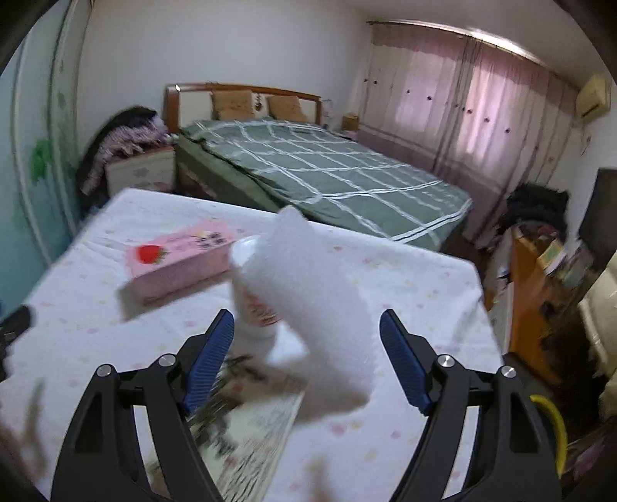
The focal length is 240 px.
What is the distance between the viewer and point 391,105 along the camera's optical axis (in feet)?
8.546

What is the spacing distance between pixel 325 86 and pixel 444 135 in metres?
1.662

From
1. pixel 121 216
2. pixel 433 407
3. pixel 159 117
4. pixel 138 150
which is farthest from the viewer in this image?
pixel 159 117

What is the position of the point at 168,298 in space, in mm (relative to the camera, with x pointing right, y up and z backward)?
(-141, -47, -212)

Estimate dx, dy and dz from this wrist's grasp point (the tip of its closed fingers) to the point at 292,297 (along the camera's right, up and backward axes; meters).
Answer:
(-0.009, 0.011, -0.004)

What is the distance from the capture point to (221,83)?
1.765m

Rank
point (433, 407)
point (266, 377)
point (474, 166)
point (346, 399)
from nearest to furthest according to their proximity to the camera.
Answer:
point (433, 407)
point (266, 377)
point (346, 399)
point (474, 166)

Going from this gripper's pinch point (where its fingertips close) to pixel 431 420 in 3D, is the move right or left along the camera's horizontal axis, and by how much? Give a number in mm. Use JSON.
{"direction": "right", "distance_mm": 33}

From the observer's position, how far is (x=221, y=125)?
1687 mm

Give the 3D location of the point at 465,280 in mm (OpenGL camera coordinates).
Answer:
(247, -43, -305)

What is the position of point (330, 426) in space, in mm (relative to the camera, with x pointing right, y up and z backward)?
(19, -135, -146)

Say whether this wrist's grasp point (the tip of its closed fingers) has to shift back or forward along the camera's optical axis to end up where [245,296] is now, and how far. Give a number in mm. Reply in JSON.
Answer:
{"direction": "forward", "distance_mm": 37}

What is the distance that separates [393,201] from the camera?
1.088 meters

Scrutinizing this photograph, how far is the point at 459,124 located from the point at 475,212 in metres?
1.067

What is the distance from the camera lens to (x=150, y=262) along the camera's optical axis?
19.3cm

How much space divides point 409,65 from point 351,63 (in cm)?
84.7

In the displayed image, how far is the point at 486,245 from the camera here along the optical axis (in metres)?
2.203

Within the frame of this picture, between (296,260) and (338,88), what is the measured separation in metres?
3.505

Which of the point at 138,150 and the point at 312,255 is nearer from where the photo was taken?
the point at 312,255

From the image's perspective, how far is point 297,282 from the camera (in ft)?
0.446

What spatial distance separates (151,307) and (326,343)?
0.177m

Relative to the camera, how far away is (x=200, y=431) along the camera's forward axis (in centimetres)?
10.2

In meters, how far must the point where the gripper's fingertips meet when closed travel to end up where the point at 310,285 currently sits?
0.021

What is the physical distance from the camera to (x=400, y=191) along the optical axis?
4.125ft

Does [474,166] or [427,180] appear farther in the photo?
[474,166]

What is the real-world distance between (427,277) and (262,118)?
2.342 m

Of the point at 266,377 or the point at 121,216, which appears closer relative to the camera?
the point at 266,377
